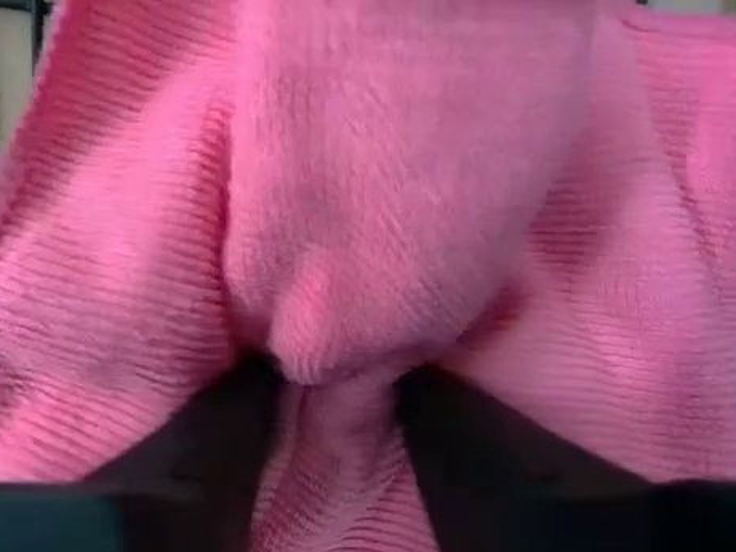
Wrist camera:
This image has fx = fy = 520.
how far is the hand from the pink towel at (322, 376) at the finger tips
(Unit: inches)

0.8

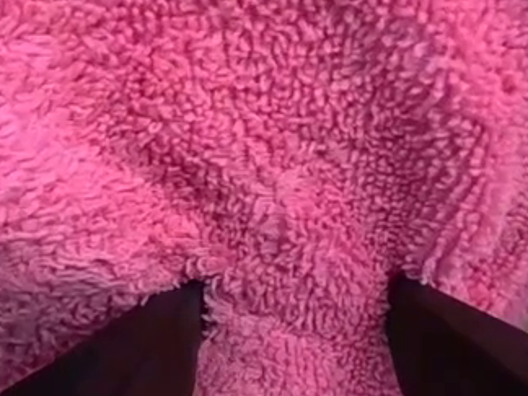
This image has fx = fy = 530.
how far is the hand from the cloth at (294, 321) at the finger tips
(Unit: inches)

0.2

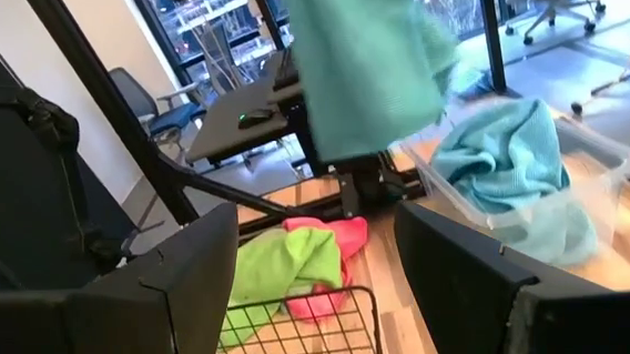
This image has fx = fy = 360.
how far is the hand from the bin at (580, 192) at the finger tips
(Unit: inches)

15.9

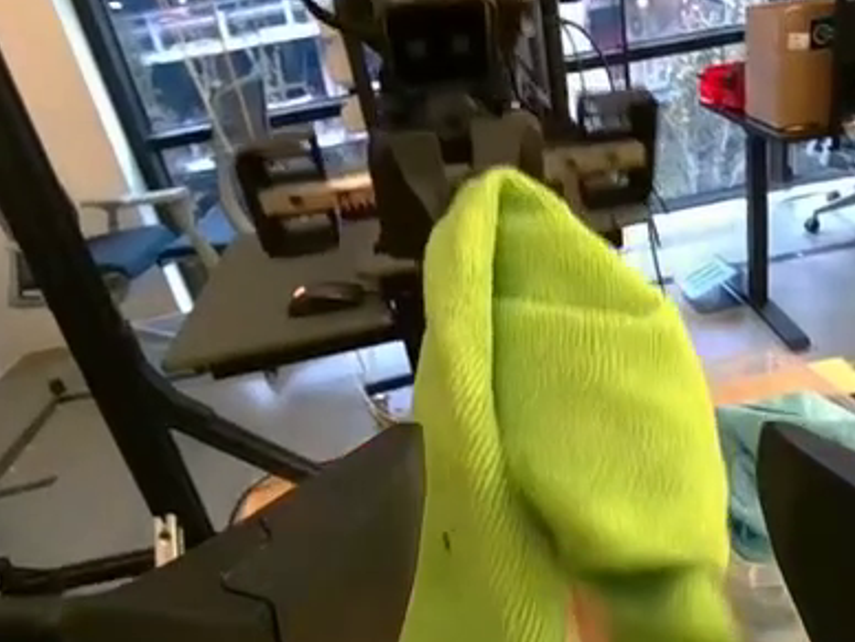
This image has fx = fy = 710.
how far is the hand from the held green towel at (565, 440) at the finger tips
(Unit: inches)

1.6

